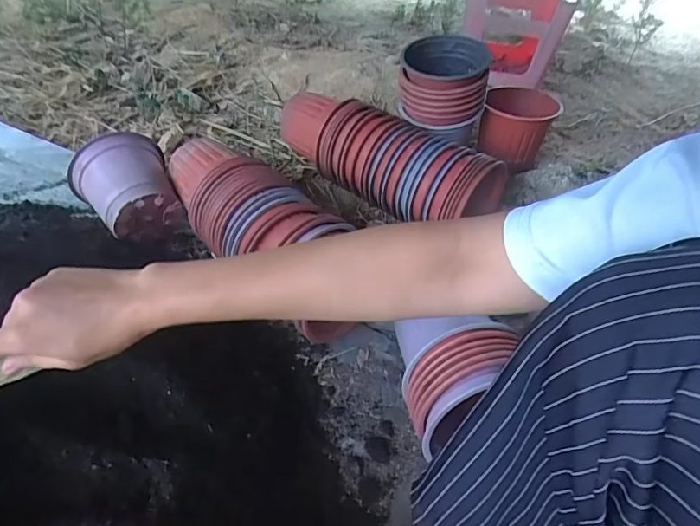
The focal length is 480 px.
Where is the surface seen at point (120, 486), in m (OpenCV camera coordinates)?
(-0.214, 0.208, 0.448)

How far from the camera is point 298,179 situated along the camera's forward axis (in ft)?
3.306

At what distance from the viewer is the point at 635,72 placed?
1.605 metres

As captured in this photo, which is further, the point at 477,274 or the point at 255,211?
the point at 255,211

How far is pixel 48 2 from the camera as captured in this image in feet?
6.225

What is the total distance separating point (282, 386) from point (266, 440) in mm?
100

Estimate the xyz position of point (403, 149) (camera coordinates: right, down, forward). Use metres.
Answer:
(0.096, -0.202, 0.859)

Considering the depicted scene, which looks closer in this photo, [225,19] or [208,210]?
[208,210]

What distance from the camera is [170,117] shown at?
1.249m

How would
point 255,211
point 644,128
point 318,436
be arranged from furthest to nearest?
point 644,128 → point 255,211 → point 318,436

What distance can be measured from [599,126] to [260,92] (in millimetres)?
923

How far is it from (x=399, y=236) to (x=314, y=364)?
43.3 cm

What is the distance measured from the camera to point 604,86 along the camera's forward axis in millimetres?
1523

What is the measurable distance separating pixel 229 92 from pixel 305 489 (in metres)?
1.129

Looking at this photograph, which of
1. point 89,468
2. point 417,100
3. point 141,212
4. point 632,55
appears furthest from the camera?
point 632,55

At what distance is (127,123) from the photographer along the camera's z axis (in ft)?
4.164

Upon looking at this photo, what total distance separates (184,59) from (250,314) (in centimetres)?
139.8

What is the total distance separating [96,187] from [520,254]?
2.586 ft

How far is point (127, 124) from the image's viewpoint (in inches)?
49.61

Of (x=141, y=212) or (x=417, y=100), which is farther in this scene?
(x=417, y=100)

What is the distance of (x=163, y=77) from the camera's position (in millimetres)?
1433

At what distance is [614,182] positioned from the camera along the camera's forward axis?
0.270 m

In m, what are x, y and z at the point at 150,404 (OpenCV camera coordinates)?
(-0.214, 0.151, 0.516)
